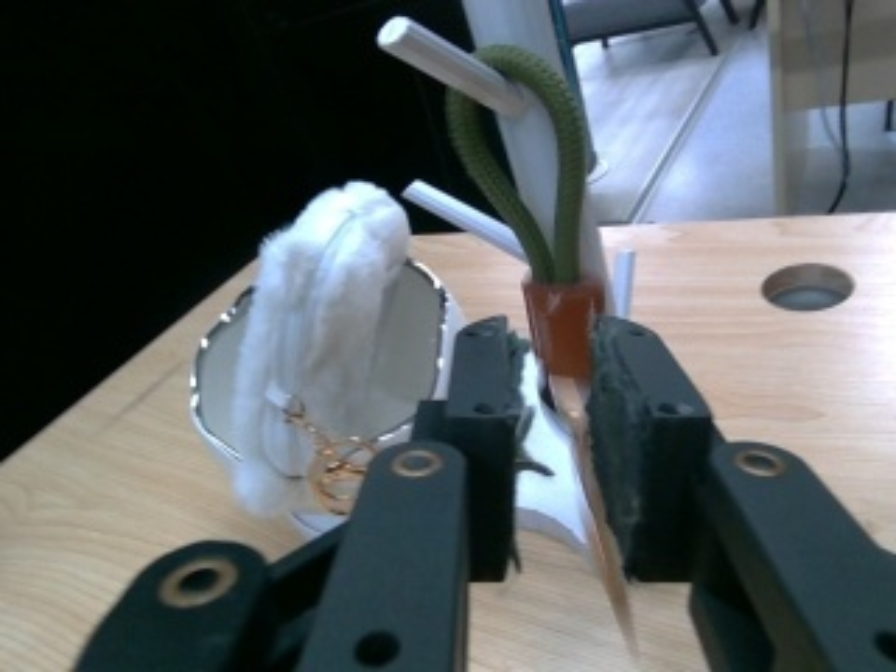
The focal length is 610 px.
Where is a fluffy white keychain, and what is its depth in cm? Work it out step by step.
Pixel: (331, 259)
Edges: (287, 510), (343, 187)
Apparent span = √((343 − 287)² + (510 − 187)²) = 328 px
Physical span ≈ 13.3 cm
Depth = focal length × physical span ÷ apparent span = 610 × 13.3 ÷ 328 = 24.7 cm
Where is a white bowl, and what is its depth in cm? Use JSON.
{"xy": [424, 320], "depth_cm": 29.1}
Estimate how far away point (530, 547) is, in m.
0.275
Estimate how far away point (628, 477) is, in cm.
8.2
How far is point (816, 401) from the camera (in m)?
0.292
